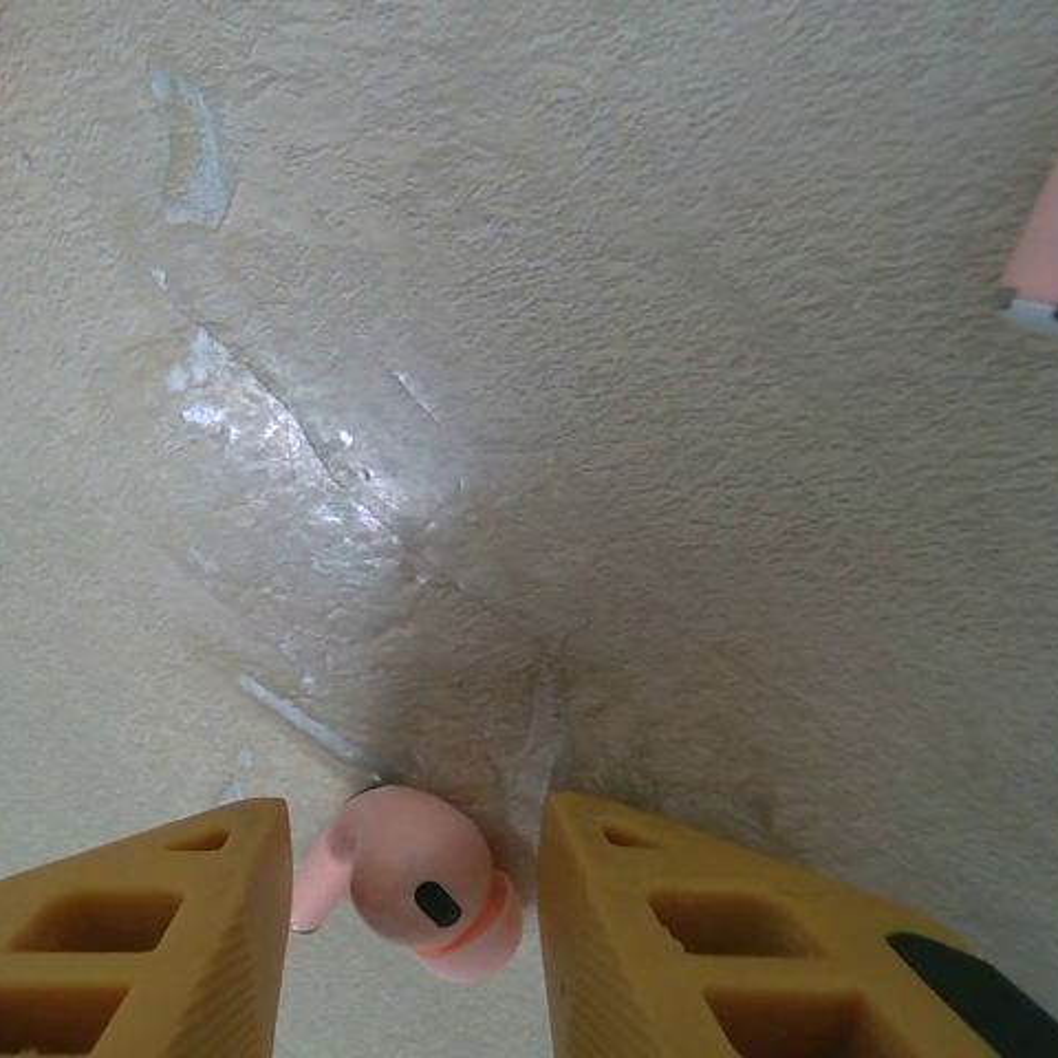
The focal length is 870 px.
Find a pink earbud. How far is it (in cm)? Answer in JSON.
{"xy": [413, 865], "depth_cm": 8.9}
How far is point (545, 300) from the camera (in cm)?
7.5
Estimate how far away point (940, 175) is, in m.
0.060
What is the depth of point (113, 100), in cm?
8.7
